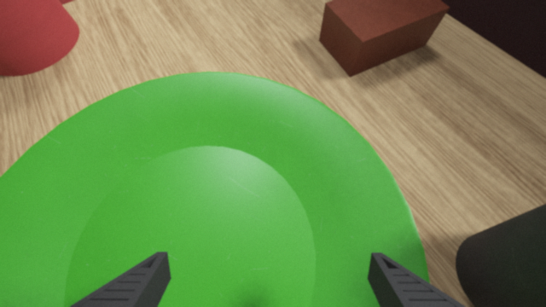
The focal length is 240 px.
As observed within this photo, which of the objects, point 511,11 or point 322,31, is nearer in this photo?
point 322,31

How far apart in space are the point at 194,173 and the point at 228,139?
3.6 centimetres

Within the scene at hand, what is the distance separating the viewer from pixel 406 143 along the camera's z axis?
18.7 centimetres

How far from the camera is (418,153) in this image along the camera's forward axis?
7.22 inches

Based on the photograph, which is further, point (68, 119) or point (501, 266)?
point (68, 119)

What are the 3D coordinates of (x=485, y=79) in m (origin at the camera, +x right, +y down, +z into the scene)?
(0.186, -0.065, 0.213)

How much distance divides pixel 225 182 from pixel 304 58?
13.9 cm

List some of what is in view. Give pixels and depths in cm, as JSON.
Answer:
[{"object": "plate", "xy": [205, 199], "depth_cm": 16.8}, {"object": "block", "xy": [377, 30], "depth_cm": 18.9}]

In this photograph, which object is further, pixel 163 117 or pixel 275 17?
pixel 275 17

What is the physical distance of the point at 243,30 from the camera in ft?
0.815

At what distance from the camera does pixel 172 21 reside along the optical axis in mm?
257

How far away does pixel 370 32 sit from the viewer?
18.8cm

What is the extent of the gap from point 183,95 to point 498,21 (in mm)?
477

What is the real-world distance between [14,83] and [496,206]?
0.408 m

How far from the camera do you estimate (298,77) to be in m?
0.219

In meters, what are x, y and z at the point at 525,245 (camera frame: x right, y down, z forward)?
(0.105, 0.038, 0.101)

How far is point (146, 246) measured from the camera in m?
0.155

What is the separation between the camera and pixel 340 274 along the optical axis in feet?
0.466
